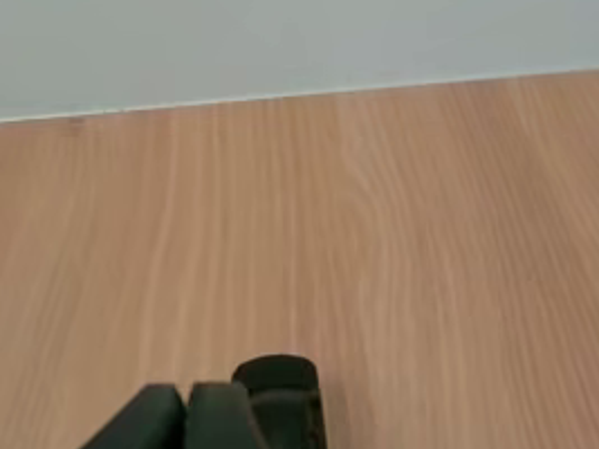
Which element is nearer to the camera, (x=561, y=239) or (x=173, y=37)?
(x=561, y=239)

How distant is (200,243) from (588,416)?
159 millimetres

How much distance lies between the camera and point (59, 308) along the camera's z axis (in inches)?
12.81

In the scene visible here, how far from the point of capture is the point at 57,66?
16.52 inches

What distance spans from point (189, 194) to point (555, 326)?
0.16 m

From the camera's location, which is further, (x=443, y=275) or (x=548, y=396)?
(x=443, y=275)

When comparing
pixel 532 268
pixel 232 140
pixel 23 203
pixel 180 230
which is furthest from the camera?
pixel 232 140

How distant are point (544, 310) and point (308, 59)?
0.18 metres

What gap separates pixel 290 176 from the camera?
0.38m

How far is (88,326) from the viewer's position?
1.039 ft

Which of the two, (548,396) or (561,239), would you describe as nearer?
(548,396)

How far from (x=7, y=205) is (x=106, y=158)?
0.05 m

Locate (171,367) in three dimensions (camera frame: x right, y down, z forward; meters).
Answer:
(-0.044, 0.048, 0.298)

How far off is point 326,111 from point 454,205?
0.10 meters

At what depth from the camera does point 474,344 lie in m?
0.29

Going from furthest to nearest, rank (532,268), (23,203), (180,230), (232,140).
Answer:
(232,140), (23,203), (180,230), (532,268)

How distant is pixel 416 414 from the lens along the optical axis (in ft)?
0.90

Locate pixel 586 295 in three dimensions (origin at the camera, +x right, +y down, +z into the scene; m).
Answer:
(0.101, 0.025, 0.308)

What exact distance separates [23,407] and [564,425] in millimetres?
173

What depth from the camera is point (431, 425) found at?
27.0 cm

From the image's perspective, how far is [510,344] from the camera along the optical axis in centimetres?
29.3

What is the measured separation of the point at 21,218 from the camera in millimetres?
371

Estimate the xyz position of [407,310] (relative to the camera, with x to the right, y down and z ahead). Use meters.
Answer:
(0.038, 0.030, 0.310)
